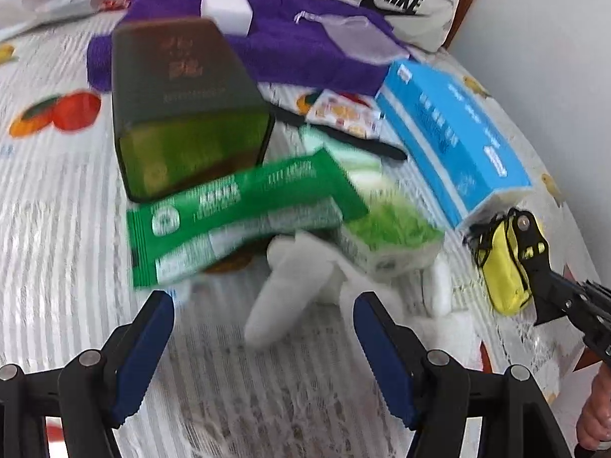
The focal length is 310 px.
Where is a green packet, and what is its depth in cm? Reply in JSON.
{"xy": [183, 233], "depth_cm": 15.7}
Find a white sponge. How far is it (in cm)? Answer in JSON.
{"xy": [228, 7], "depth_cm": 27.3}
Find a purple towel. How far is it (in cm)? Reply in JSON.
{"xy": [281, 50], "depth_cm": 23.5}
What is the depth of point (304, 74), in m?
0.257
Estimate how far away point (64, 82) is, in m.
0.215
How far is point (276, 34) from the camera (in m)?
0.317
